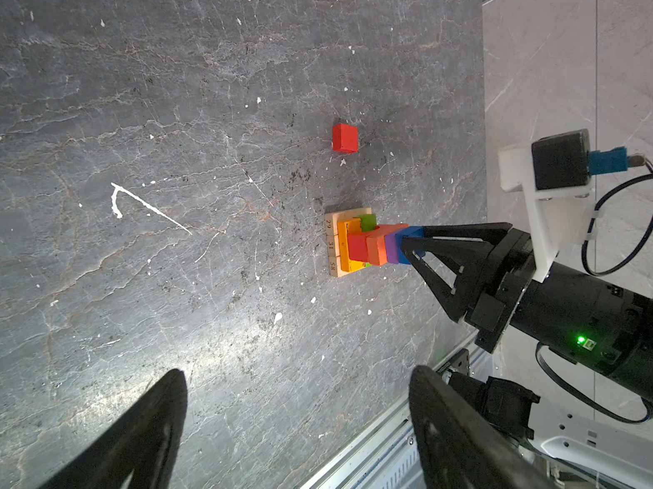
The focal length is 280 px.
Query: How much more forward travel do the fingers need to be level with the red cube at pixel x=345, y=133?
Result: about 294 millimeters
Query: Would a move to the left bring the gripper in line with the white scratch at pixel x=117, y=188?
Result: yes
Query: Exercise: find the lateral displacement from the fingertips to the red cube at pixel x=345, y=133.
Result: right: 62 millimeters
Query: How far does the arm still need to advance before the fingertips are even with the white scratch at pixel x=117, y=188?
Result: about 144 millimeters
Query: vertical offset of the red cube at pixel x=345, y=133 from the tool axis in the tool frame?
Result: up: 28 millimeters
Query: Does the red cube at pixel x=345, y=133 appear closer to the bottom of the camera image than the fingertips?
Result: no
